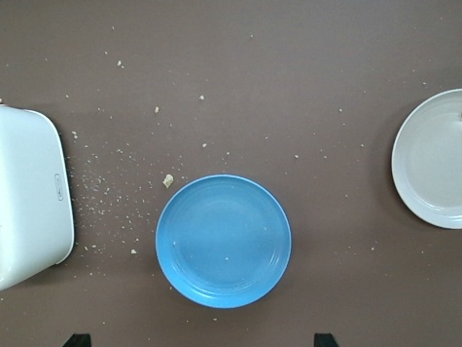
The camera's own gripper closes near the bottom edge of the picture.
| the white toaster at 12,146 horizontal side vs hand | left |
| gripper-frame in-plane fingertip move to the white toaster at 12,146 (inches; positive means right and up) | -9, 4 |
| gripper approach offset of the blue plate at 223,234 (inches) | 16 |
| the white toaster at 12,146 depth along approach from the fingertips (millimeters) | 274 |
